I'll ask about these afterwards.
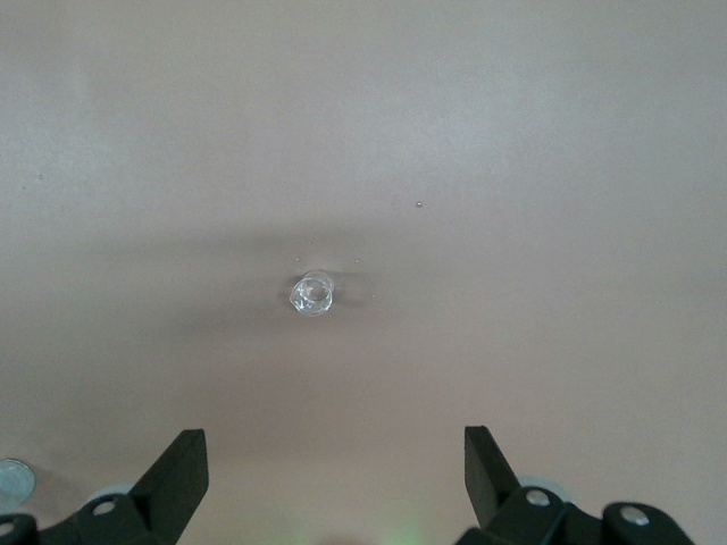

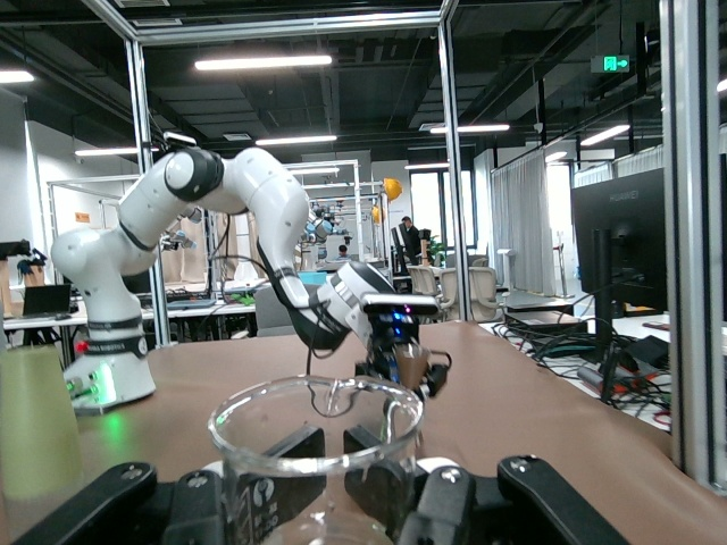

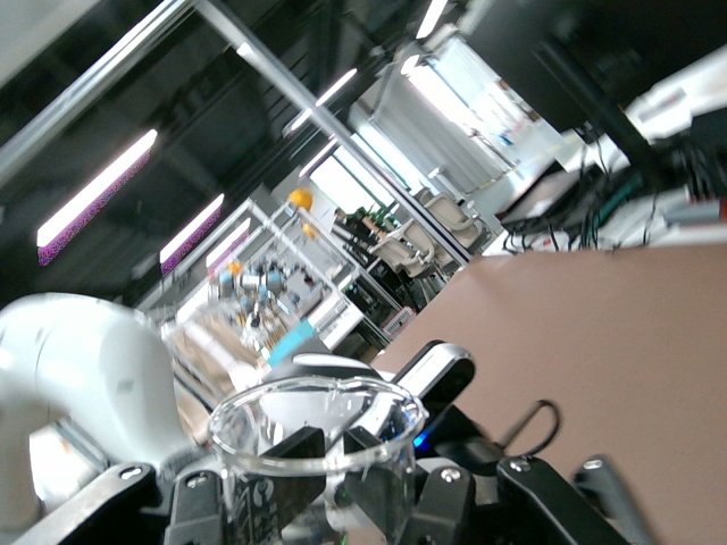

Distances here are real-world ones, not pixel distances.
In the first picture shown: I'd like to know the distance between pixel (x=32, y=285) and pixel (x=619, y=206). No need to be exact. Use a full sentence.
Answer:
Going straight from pixel (x=32, y=285) to pixel (x=619, y=206) covers 32 inches.
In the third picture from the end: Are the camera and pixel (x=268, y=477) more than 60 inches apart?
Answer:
No
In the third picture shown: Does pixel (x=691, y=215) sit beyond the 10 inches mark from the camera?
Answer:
Yes
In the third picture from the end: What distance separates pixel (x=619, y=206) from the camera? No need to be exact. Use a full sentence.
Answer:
The distance from the camera to pixel (x=619, y=206) is 23 inches.
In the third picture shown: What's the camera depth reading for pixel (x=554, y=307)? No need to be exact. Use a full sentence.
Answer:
The camera is separated from pixel (x=554, y=307) by 28 inches.
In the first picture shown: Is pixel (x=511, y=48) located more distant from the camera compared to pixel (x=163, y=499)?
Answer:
Yes
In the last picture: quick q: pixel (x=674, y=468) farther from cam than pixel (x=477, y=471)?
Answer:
Yes
